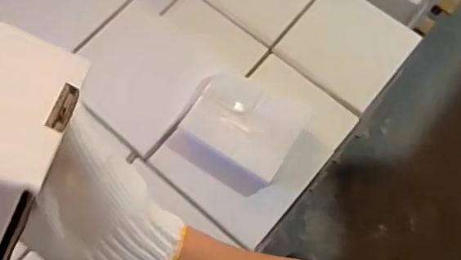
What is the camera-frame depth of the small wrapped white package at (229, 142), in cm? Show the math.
Opposite edges: (192, 105), (282, 163)
True size across the line of sight ≈ 16.9 cm
Apparent size = √((282 - 192)² + (163 - 105)²) = 107 px
Focal length ≈ 490 px
Depth = focal length · true size / apparent size = 490 · 16.9 / 107 = 77.4 cm
